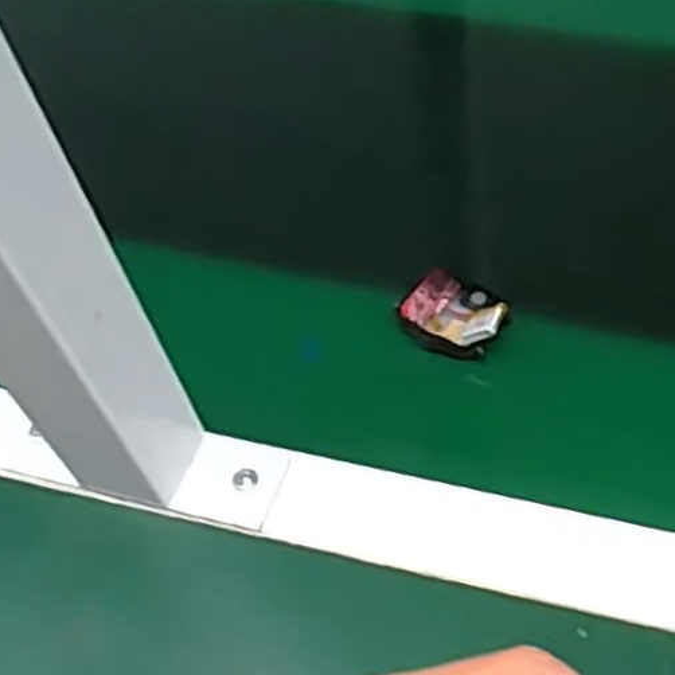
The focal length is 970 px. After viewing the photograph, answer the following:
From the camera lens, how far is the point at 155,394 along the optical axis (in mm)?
381

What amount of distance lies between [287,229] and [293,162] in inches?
1.98

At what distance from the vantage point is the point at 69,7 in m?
0.573

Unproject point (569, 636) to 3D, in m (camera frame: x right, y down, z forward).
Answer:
(0.086, 0.111, 0.340)

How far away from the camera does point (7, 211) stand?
29.7cm

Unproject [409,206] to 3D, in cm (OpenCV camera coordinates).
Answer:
(6.1, -10.2, 80.3)

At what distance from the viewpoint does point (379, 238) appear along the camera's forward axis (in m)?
0.805

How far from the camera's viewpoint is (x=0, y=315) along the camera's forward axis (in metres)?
0.322

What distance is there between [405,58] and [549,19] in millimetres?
123

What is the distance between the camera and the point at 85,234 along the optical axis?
0.326m

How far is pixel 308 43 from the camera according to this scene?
691 millimetres

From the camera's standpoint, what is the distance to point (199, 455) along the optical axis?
41.3cm

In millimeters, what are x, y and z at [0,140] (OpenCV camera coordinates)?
(-88, -51, 290)

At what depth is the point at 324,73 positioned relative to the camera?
0.713 metres

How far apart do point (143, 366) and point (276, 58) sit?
36.9 cm
